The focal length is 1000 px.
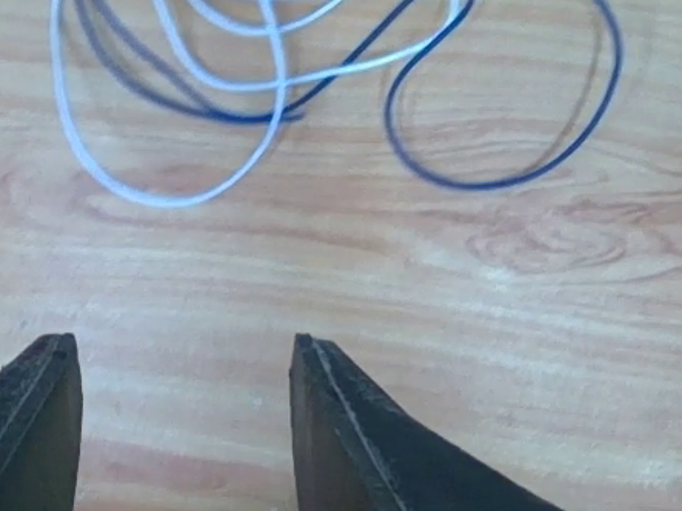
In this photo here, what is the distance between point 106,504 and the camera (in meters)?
0.344

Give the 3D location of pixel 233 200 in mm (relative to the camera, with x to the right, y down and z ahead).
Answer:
(-36, -18, 320)

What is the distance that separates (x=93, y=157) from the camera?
12.53 inches

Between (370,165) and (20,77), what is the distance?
0.384ft

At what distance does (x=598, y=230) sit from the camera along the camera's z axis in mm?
319

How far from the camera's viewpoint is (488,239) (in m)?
0.320

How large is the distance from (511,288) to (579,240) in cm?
2.5

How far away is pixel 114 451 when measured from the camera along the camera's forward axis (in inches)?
13.37

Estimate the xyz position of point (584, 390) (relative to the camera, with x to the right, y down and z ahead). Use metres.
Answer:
(0.075, 0.042, 0.329)

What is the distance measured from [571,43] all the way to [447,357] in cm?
10.4

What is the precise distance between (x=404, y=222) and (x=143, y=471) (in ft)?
0.408

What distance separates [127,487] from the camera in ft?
1.122

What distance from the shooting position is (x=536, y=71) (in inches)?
12.17

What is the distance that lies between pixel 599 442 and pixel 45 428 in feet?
0.829

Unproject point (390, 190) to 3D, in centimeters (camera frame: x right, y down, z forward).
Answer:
(1.4, -2.1, 31.8)

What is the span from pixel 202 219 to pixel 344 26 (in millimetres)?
75

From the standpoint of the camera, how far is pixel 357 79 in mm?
311

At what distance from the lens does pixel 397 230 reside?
320 millimetres
